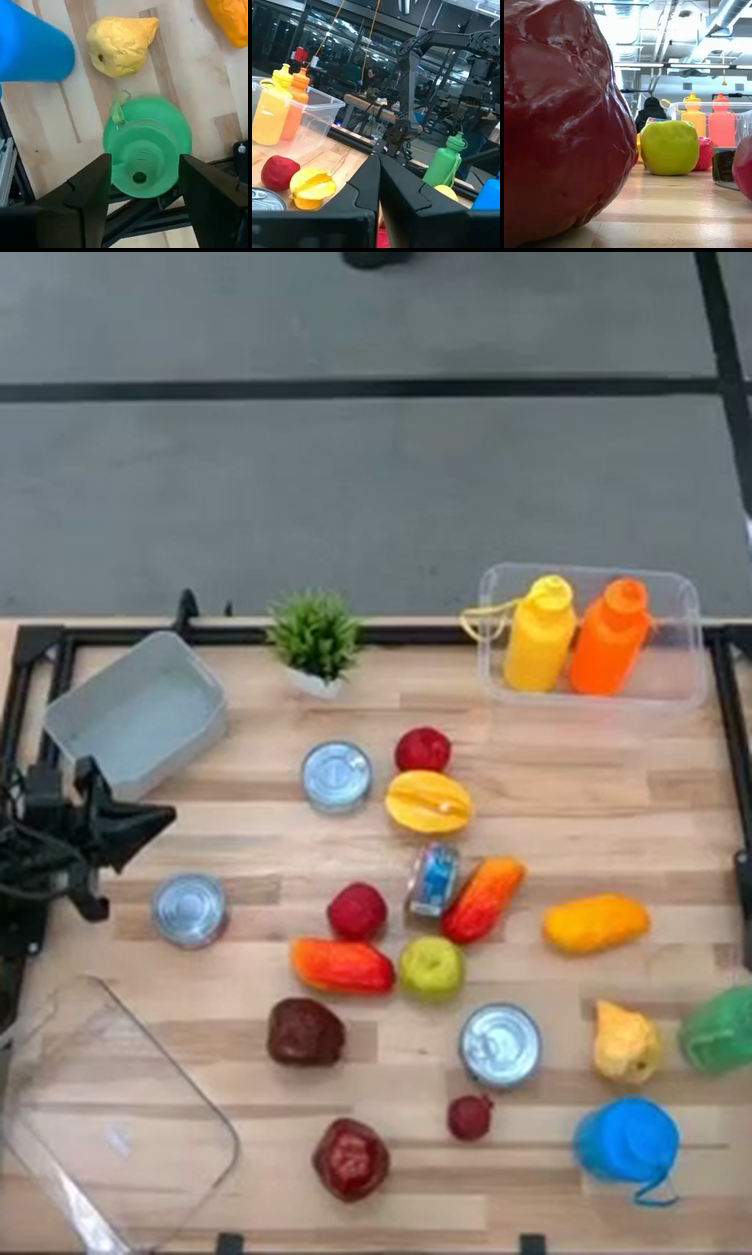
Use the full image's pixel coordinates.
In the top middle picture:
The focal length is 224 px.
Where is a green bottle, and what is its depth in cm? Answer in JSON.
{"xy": [446, 162], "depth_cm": 61.3}
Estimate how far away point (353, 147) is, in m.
0.789
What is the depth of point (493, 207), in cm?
49.6
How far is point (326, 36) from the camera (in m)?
4.607
